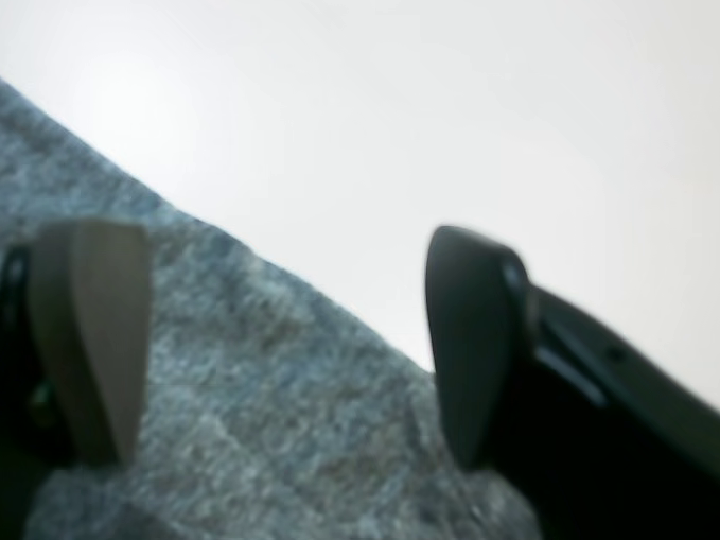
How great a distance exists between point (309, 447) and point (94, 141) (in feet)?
0.44

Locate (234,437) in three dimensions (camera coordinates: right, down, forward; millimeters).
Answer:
(-41, 54, 181)

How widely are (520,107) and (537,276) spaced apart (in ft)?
0.28

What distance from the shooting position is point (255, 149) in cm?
22.8

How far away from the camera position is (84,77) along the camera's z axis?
0.697 ft

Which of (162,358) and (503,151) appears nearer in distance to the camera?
(162,358)

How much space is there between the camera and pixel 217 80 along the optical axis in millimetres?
233

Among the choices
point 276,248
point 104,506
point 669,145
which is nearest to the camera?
point 104,506

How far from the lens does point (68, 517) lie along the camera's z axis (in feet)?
0.49

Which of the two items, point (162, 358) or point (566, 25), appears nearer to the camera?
point (162, 358)

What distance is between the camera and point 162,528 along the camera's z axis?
149mm

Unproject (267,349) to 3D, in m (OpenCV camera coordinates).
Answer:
(-0.031, 0.027, 0.192)

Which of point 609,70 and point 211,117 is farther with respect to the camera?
point 609,70

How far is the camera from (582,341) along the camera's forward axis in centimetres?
7.9

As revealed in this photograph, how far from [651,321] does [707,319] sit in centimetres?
3.2

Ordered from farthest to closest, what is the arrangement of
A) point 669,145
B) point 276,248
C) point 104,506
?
1. point 669,145
2. point 276,248
3. point 104,506

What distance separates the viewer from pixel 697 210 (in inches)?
12.00

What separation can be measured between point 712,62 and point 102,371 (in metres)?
0.38

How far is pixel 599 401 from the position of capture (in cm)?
7.2

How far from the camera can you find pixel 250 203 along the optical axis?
0.720 ft

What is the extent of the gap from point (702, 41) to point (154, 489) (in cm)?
36.8

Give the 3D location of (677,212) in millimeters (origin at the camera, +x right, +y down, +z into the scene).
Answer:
(148, -26, 299)

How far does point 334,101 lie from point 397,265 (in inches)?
2.99
